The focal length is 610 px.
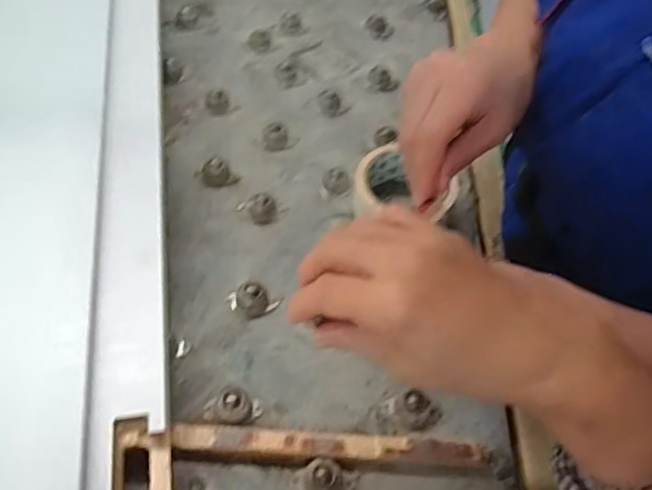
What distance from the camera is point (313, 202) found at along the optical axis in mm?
599

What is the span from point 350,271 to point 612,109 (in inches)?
6.85

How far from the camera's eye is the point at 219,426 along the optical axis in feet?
1.469

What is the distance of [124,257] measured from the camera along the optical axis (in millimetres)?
485

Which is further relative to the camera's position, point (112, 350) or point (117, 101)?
point (117, 101)

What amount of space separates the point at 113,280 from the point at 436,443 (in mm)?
274

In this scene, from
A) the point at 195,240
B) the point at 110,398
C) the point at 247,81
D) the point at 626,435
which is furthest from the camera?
the point at 247,81

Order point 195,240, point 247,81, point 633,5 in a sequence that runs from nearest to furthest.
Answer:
point 633,5, point 195,240, point 247,81

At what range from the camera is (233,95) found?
0.680 metres

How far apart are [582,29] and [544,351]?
0.205m

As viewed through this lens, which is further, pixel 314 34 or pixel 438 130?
pixel 314 34

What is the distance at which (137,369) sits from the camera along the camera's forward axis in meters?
0.433

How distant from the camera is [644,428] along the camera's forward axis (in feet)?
0.904

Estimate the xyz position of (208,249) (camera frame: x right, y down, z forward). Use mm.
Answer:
(-110, 4, 565)

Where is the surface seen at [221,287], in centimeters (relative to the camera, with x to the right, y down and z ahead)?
(-9.3, 3.8, 53.7)

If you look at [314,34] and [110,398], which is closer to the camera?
[110,398]

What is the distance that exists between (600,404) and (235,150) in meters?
0.446

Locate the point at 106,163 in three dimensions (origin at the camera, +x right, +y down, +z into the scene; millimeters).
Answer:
(-195, -72, 538)

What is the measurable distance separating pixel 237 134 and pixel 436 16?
327mm

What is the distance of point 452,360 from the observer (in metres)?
0.274

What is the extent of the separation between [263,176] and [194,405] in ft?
0.807

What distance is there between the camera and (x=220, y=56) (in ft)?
2.362

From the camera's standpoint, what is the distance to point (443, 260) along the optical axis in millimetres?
278
